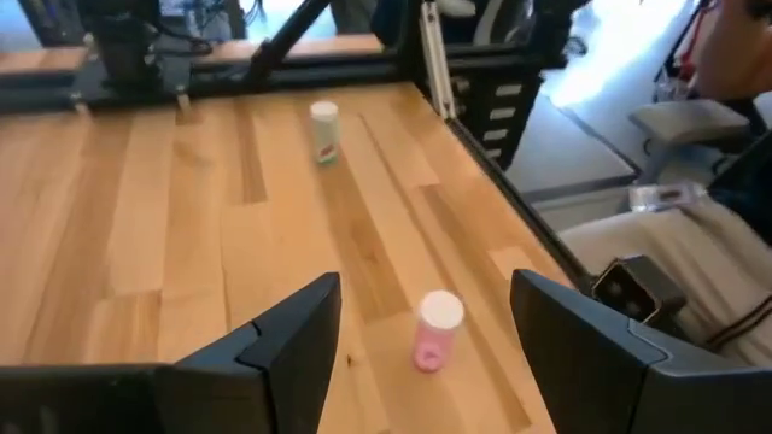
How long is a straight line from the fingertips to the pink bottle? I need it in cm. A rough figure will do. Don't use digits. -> thirteen centimetres
